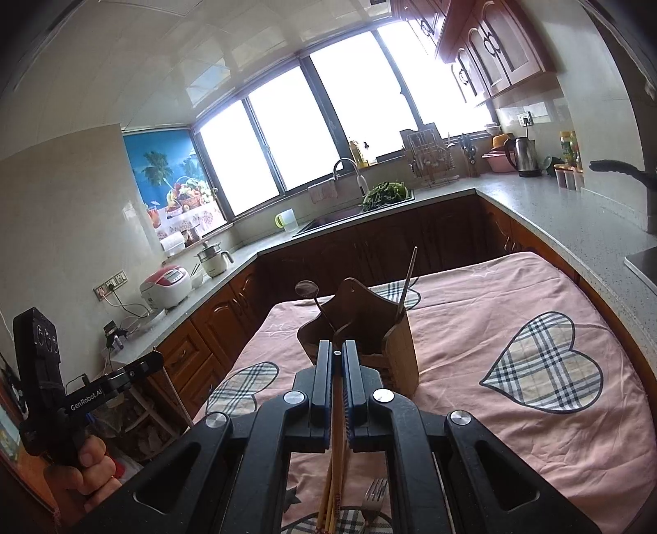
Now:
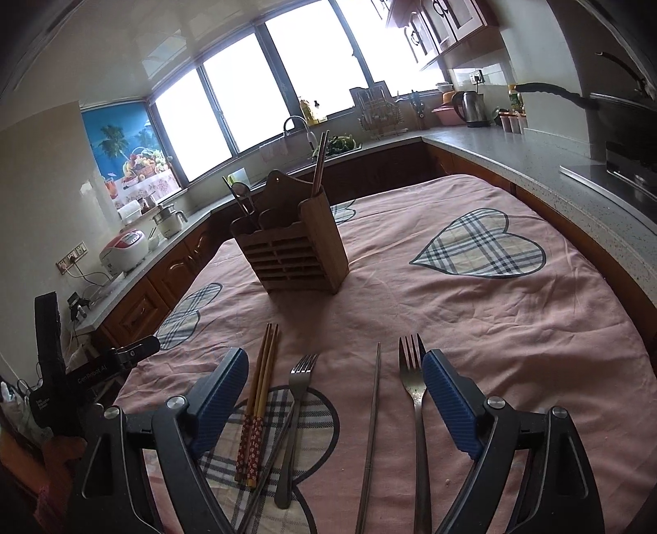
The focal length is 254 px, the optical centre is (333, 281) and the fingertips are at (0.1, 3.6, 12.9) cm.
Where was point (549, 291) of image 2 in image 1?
[599, 424]
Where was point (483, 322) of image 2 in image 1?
[538, 460]
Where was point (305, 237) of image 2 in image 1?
[386, 369]
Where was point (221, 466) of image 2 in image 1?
out of view
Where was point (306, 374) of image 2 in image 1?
[378, 503]
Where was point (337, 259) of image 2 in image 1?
[410, 378]
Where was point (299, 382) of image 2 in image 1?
[372, 509]
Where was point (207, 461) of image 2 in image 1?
out of view
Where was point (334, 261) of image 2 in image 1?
[407, 380]
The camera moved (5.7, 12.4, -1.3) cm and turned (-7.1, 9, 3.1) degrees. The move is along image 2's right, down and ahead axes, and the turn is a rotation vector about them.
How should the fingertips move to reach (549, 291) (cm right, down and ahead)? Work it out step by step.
Match in image 1: (599, 424)
Lens distortion: too large to triangulate
Depth by eye ~ 20.8 cm
Right of the camera ~ 24.3 cm
Down from the camera ~ 1.0 cm
Offset = (right, down, depth) - fingertips = (24.3, 1.0, 20.8) - (0.1, 3.6, 12.9) = (24.2, -2.6, 7.9) cm
If I closed now, would that point be between the fingertips? no
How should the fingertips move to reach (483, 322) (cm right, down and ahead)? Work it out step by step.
Match in image 1: (538, 460)
Lens distortion: too large to triangulate
Depth by eye ~ 22.7 cm
Right of the camera ~ 15.5 cm
Down from the camera ~ 4.2 cm
Offset = (right, down, depth) - fingertips = (15.5, 4.2, 22.7) - (0.1, 3.6, 12.9) = (15.4, 0.6, 9.8) cm
If I closed now, would that point be between the fingertips? no
